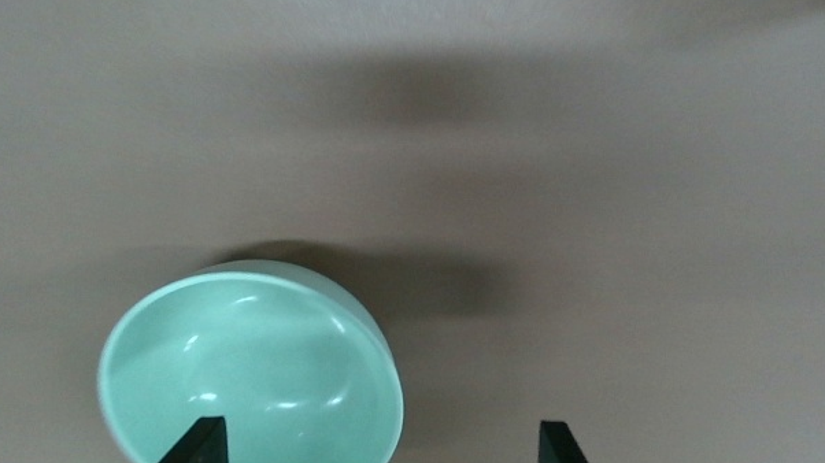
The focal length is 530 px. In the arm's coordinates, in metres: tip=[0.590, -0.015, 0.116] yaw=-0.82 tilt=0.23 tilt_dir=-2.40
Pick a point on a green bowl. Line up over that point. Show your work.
Green bowl: at (259, 343)
Going straight down, the gripper lands at: (399, 278)
Offset right in the picture ≈ -0.073 m
Offset up in the picture ≈ -0.033 m
Picture right, in the arm's axes = (cos(yaw), sin(yaw)) = (cos(-0.82), sin(-0.82)) = (0.682, -0.731)
Picture up, in the arm's axes = (-sin(yaw), cos(yaw)) = (0.731, 0.682)
Move = offset right × picture right + offset up × picture up = -0.073 × (0.682, -0.731) + (-0.033) × (0.731, 0.682) = (-0.074, 0.031) m
New position = tip + move = (0.590, -0.015) + (-0.074, 0.031) = (0.516, 0.016) m
Distance to move = √((-0.074)² + 0.031²) = 0.080 m
Already lined up (within 0.02 m)? 0.080 ≥ 0.02, so no
